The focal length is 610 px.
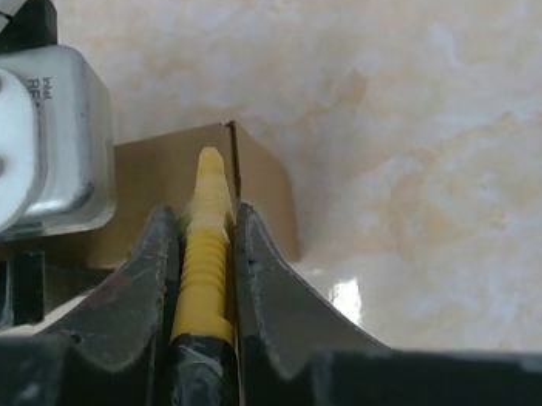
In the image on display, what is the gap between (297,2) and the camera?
34.6 centimetres

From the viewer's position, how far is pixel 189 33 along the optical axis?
0.36 meters

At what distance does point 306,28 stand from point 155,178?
0.15m

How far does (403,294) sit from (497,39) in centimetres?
13.9

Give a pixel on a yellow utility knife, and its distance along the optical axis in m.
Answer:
[203, 247], 0.121 m

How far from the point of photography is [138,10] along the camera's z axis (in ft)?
1.23

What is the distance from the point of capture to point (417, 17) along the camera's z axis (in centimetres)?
32.6

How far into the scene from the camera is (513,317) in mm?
291

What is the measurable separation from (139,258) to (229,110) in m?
0.25

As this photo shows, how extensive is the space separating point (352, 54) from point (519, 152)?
10.0 centimetres

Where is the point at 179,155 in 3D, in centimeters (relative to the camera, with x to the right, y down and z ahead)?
(-3.8, -2.0, 24.7)

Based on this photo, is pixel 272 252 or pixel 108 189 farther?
pixel 108 189

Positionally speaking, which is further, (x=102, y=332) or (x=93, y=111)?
(x=93, y=111)

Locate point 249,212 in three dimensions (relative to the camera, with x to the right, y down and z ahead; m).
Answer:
(-0.005, 0.002, 0.139)

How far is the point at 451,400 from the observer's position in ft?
0.11

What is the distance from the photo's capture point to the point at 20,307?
0.18m

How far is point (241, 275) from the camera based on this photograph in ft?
0.34

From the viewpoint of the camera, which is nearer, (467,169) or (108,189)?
(108,189)
